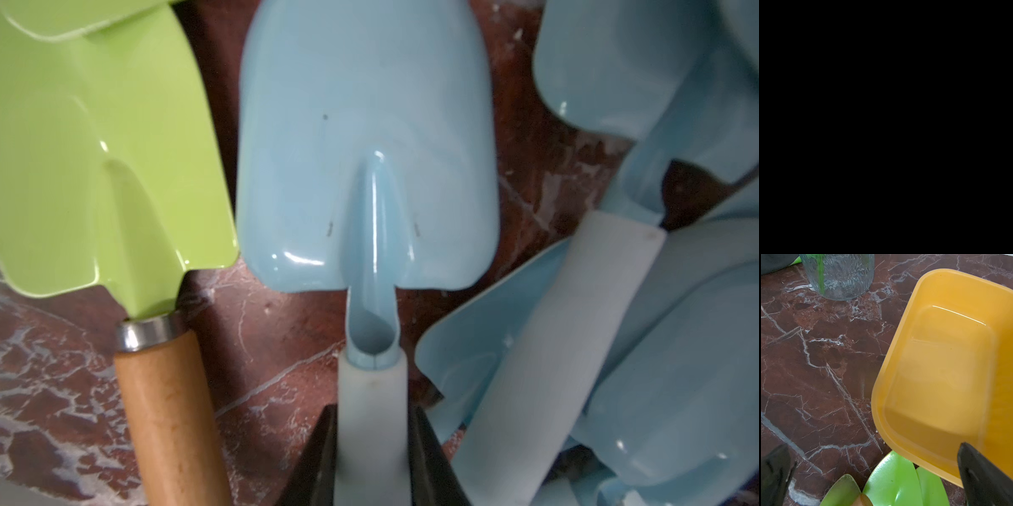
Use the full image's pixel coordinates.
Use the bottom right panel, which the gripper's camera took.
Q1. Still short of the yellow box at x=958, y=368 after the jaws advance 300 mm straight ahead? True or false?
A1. False.

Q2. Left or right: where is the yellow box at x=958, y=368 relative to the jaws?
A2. Right.

